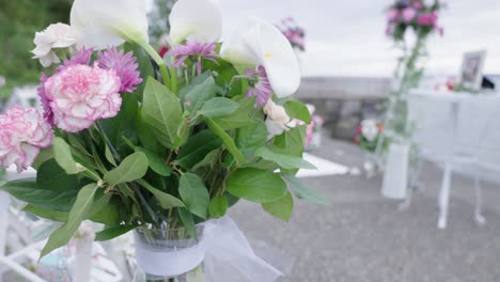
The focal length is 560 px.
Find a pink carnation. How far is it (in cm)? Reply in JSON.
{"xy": [82, 96], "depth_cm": 49.1}
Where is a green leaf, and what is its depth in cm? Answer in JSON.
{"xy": [73, 219], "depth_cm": 50.4}
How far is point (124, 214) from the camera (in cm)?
55.6
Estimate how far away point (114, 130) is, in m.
0.532
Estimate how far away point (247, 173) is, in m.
0.542
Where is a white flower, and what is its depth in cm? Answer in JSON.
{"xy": [265, 53], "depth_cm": 51.7}
